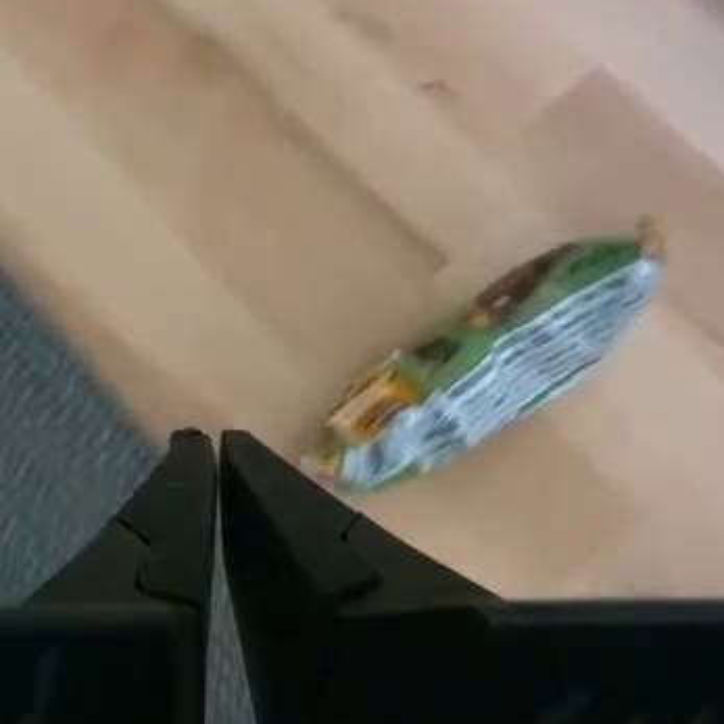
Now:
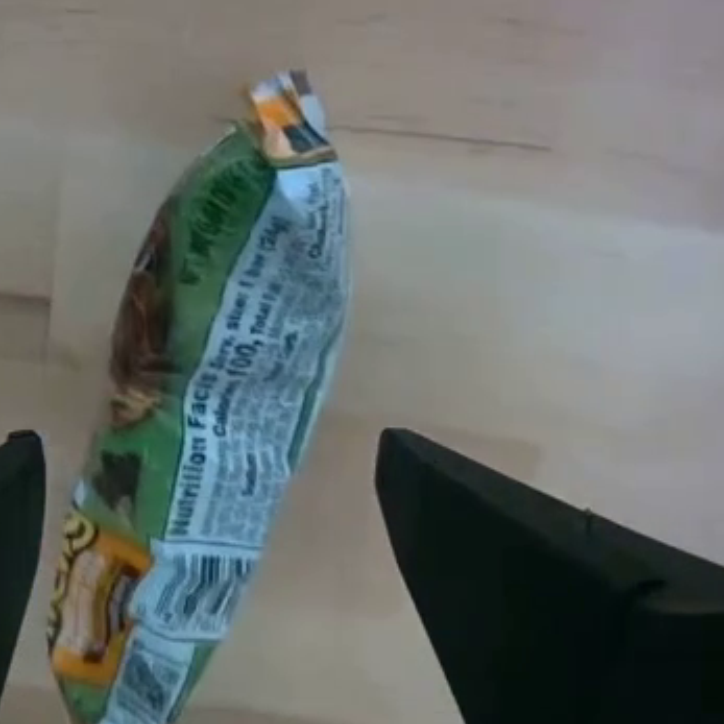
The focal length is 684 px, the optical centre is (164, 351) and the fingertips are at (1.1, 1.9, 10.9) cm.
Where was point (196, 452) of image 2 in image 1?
[487, 366]
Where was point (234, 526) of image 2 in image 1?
[477, 416]
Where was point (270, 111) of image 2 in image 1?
[651, 235]
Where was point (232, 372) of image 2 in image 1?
[533, 342]
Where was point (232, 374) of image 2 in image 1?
[532, 343]
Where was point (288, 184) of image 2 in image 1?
[642, 264]
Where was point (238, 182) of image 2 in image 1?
[619, 250]
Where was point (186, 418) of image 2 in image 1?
[495, 346]
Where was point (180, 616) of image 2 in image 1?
[419, 439]
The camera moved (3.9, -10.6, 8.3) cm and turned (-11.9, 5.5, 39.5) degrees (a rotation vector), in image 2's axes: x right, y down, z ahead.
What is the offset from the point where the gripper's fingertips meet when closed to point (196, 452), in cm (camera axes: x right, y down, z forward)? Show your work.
Match in image 1: (487, 366)
Lens distortion: small
Without the rotation = (487, 366) rotated by (11.9, -5.5, -39.5) degrees = (316, 44)
Disparity in y = 44 - 452 = -408 px
Pixels from centre = 44 - 351 = -307 px
Depth = (focal length * move down - pixels from centre * move ahead) / disparity = (684 * (-10.6) - (-307) * 8.3) / (-408) = (-7250.4 - (-2548.1)) / (-408) = -4702.3 / (-408) = 11.5 cm
Right of the camera = (x - centre x) * depth / focal length = (196 - 164) * 11.5 / 684 = 0.5 cm
Down from the camera = (y - centre y) * depth / focal length = (452 - 351) * 11.5 / 684 = 1.7 cm
Offset = (right, down, depth) - fingertips = (0.5, 1.7, 11.5) - (1.1, 1.9, 10.9) = (-0.6, -0.2, 0.6) cm
Between the fingers? maybe
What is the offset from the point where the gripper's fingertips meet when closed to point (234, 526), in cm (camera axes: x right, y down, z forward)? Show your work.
Match in image 1: (477, 416)
Lens distortion: small
Without the rotation = (477, 416) rotated by (11.9, -5.5, -39.5) degrees = (337, 93)
Disparity in y = 93 - 526 = -433 px
Pixels from centre = 93 - 351 = -258 px
Depth = (focal length * move down - pixels from centre * move ahead) / disparity = (684 * (-10.6) - (-258) * 8.3) / (-433) = (-7250.4 - (-2141.4)) / (-433) = -5109 / (-433) = 11.8 cm
Right of the camera = (x - centre x) * depth / focal length = (234 - 164) * 11.8 / 684 = 1.2 cm
Down from the camera = (y - centre y) * depth / focal length = (526 - 351) * 11.8 / 684 = 3.0 cm
Offset = (right, down, depth) - fingertips = (1.2, 3.0, 11.8) - (1.1, 1.9, 10.9) = (0.1, 1.1, 0.9) cm
Between the fingers? maybe
